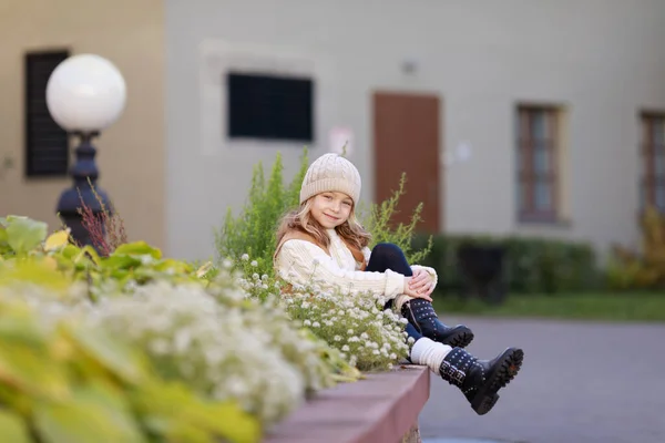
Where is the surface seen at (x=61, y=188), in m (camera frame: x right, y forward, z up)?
(-3.28, 16.31, 0.40)

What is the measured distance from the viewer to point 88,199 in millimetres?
8094

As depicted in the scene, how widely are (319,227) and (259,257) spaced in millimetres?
290

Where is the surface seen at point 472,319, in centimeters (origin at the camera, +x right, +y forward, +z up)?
(150, 1445, -105)

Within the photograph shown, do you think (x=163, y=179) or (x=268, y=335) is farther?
(x=163, y=179)

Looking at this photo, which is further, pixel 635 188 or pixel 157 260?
pixel 635 188

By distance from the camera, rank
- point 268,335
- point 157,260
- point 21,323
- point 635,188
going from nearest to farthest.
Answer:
point 21,323 < point 268,335 < point 157,260 < point 635,188

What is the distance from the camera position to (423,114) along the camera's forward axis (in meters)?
17.7

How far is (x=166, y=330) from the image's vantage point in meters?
2.19

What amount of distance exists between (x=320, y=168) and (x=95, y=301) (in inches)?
85.4

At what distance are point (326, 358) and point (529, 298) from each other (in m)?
14.1

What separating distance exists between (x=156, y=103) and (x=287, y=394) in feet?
45.0

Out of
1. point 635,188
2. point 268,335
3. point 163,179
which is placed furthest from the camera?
point 635,188

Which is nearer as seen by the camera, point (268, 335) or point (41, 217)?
point (268, 335)

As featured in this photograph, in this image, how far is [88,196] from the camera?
26.8 ft

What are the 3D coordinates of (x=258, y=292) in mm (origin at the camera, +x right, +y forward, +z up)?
(-237, 4328, -230)

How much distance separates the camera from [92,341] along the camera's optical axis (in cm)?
198

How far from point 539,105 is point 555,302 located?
12.4ft

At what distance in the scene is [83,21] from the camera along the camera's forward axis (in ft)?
53.0

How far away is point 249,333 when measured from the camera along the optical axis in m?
2.43

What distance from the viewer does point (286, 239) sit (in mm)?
4887

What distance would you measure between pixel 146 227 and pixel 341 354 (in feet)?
39.9

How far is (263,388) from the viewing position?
2.18 metres
